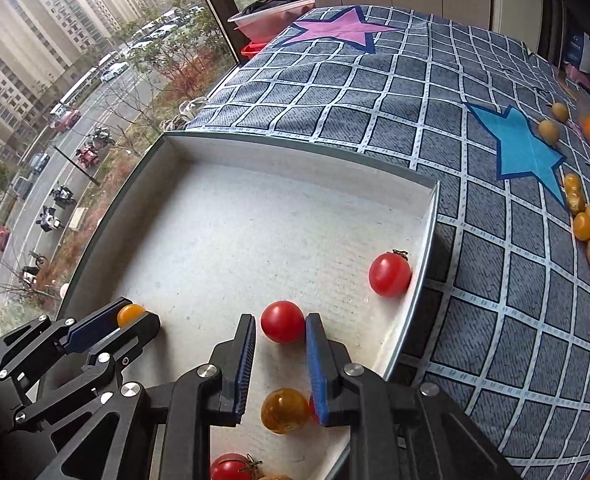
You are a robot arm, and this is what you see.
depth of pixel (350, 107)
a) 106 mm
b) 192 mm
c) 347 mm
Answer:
b) 192 mm
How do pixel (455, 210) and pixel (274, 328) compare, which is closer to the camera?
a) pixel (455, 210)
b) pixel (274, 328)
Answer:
b) pixel (274, 328)
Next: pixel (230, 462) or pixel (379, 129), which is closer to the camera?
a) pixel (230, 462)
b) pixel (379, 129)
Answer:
a) pixel (230, 462)
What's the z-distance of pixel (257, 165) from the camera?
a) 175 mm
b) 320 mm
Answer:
a) 175 mm
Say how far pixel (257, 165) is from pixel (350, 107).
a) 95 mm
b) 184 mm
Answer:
a) 95 mm
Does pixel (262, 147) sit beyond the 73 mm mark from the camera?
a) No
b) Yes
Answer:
b) Yes
